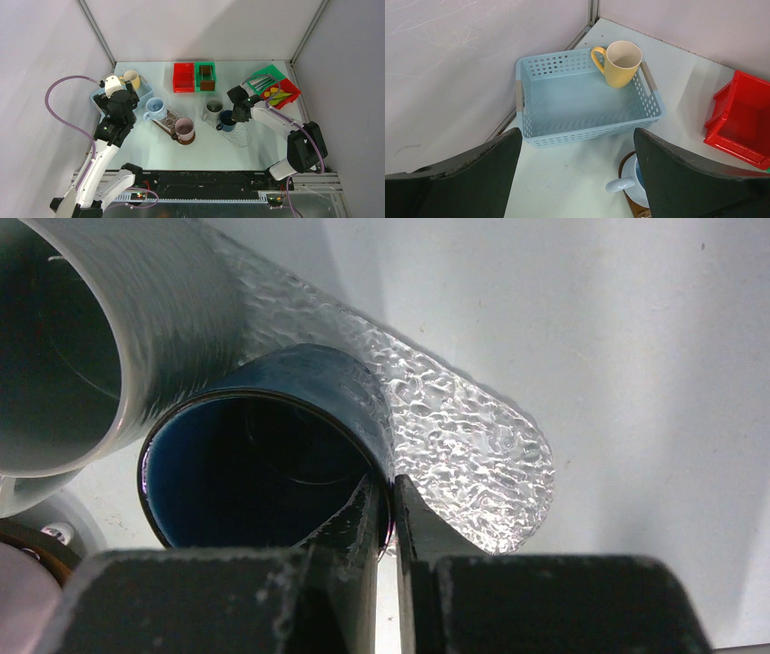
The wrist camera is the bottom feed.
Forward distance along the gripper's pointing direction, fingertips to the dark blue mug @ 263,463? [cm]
3.8
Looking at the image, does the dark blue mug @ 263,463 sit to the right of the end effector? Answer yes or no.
No
